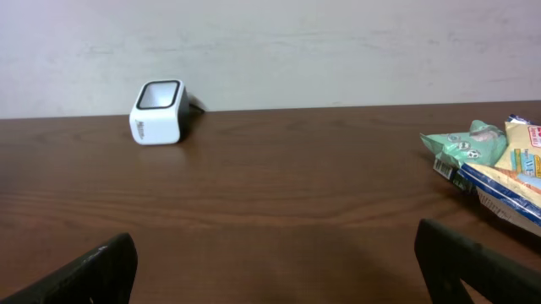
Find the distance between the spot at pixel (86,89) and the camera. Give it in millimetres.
~614 millimetres
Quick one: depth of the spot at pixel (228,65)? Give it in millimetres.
~571 millimetres
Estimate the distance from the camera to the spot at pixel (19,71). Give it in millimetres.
~601 millimetres
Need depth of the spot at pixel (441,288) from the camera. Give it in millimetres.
~83 millimetres
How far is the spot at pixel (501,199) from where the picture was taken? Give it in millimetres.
~255 millimetres
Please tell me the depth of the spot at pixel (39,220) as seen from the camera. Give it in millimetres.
~354 millimetres
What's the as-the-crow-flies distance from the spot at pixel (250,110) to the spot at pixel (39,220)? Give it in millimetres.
~414 millimetres
